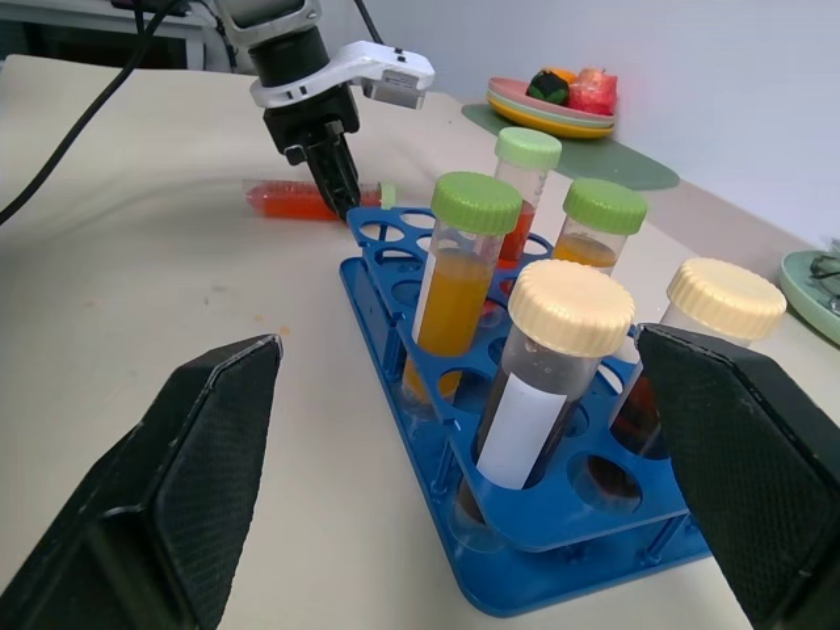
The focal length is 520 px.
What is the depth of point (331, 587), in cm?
18.0
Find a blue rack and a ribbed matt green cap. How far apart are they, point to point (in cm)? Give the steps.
Blue rack: at (558, 541), depth ≈ 16.2 cm
Ribbed matt green cap: at (479, 204), depth ≈ 18.7 cm
Difference across the image ≈ 11.4 cm
Depth difference = 18.7 - 16.2 = 2.5 cm
Straight-line distance = √(difference across the image² + depth difference²) = √(11.4² + 2.5²) = 11.7 cm
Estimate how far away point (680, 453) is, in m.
0.086
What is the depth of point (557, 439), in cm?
16.4
